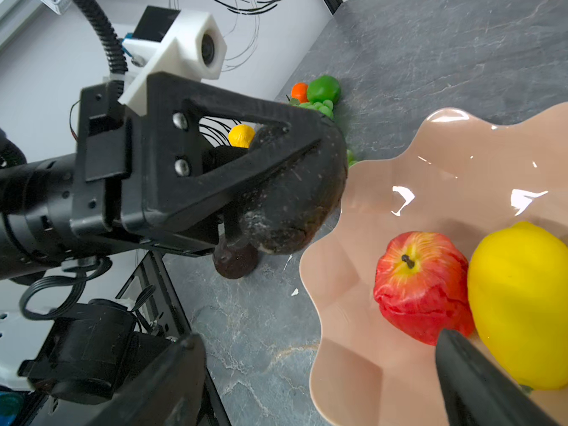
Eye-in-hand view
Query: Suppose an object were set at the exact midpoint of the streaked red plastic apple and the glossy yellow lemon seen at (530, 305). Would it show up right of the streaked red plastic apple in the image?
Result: yes
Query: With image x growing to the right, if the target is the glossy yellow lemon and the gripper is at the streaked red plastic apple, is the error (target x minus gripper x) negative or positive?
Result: positive
